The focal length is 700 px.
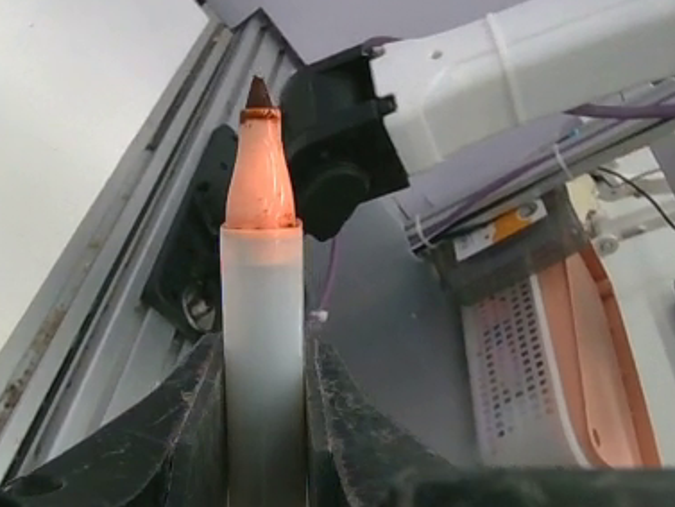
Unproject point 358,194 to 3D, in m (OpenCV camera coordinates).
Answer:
(0.012, -0.034, 0.410)

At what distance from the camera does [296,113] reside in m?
0.407

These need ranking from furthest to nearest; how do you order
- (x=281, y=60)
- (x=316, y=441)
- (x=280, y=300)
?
(x=281, y=60) → (x=280, y=300) → (x=316, y=441)

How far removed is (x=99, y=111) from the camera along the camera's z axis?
428 mm

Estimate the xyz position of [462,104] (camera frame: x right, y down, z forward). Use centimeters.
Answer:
(6.7, -8.0, 38.5)

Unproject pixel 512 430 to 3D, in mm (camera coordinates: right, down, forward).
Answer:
(168, 171, 680)

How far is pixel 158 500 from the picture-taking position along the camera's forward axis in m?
0.067

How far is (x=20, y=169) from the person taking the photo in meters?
0.351

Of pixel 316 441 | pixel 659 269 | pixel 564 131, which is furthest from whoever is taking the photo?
pixel 659 269

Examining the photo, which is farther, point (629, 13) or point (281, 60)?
point (281, 60)

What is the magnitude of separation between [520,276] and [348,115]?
43.9 centimetres

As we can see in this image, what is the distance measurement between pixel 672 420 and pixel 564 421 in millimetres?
2230

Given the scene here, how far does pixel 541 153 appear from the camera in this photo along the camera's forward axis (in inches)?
29.90

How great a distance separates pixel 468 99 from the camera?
0.383 meters

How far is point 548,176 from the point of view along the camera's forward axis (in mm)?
754

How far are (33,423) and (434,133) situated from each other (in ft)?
0.829

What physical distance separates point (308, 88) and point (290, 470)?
1.041ft

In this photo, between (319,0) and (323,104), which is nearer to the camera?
(323,104)

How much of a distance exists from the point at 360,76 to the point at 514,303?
425 mm

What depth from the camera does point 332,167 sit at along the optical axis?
1.293ft

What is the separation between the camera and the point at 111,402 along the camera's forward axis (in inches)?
13.31

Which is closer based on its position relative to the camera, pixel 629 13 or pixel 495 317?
pixel 629 13

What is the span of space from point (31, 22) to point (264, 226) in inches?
14.30
